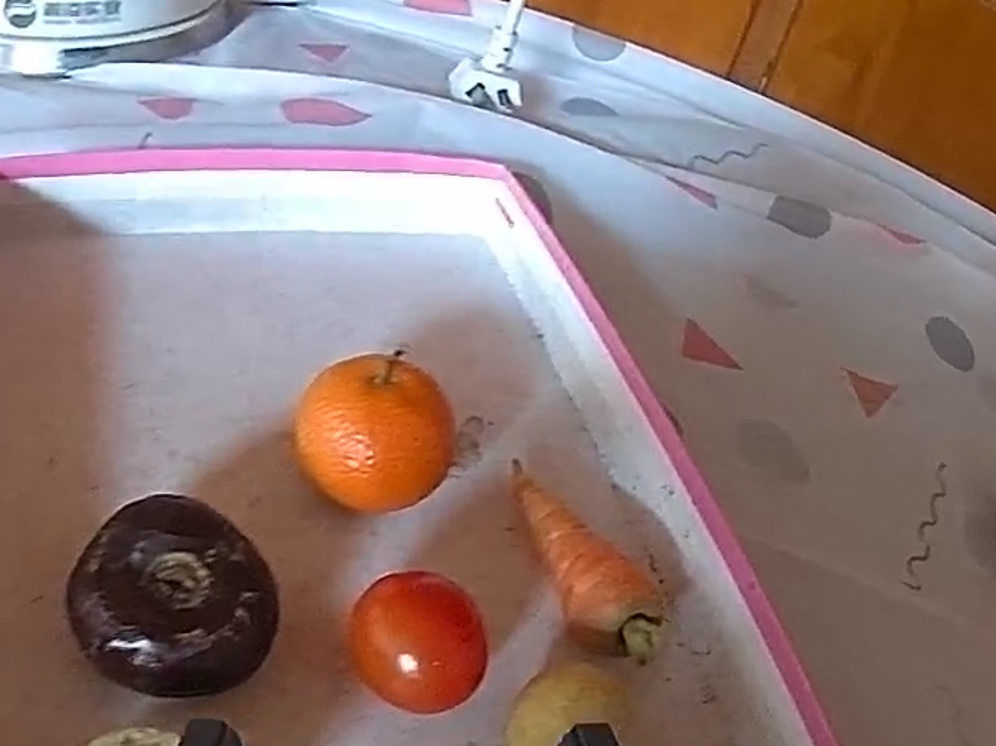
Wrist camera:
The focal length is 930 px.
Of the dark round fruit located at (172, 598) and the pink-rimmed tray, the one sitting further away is the pink-rimmed tray.
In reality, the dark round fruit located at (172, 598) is four centimetres wide.
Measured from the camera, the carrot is twenty-one centimetres away.
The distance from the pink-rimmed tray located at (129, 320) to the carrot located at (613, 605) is sixteen centimetres.
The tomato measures three centimetres across.
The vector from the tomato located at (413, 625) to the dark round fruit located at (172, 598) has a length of five centimetres.
